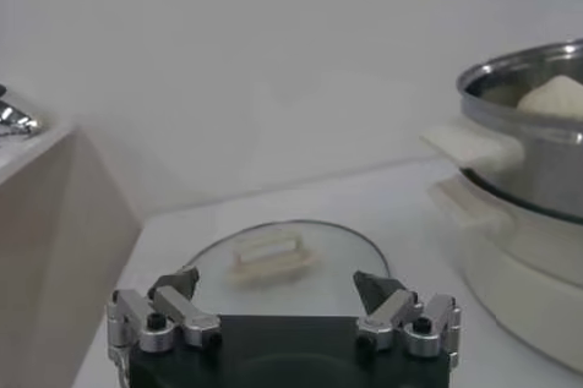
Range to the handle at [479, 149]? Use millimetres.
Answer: 297 millimetres, roughly.
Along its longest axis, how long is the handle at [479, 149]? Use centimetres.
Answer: It's 7.5 centimetres long.
